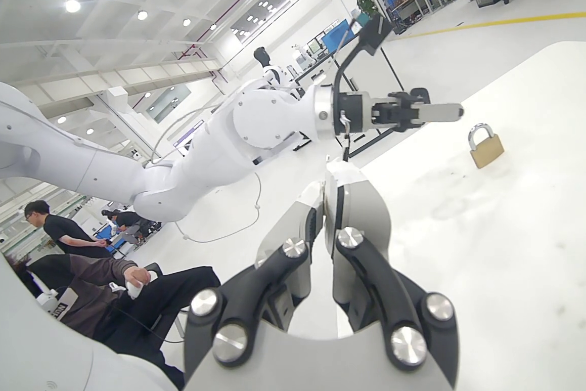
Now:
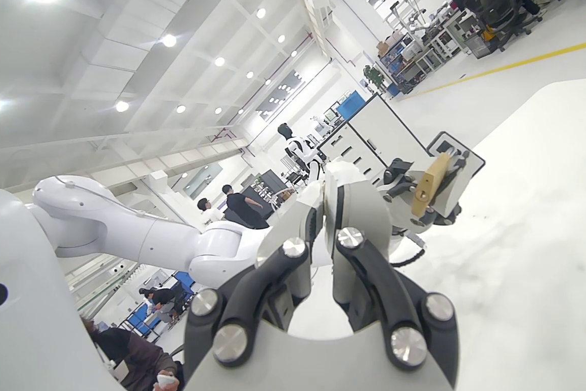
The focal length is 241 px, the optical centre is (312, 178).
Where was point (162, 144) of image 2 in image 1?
[121, 57]
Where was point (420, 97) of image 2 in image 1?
[412, 40]
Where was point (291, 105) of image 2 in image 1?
[272, 28]
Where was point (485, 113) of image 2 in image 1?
[473, 68]
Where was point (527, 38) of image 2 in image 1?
out of view
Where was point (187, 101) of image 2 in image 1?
[150, 6]
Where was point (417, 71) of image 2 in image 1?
[414, 9]
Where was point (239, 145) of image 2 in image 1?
[210, 68]
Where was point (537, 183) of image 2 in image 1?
[528, 148]
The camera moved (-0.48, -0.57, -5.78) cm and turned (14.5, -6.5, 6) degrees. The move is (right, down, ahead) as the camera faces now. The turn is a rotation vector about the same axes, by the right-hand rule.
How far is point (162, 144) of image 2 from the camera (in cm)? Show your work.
Match in image 1: (121, 57)
Lens distortion: too large to triangulate
Estimated depth: about 570.1 cm
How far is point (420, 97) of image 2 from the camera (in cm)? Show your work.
Match in image 1: (412, 40)
Lens distortion: small
Corrected for the turn = (412, 40) rotated by (-14.5, 6.5, -6) degrees = (421, 97)
Disparity in x = 421 - 420 = 1 px, too small to triangulate
Estimated depth: about 483.9 cm
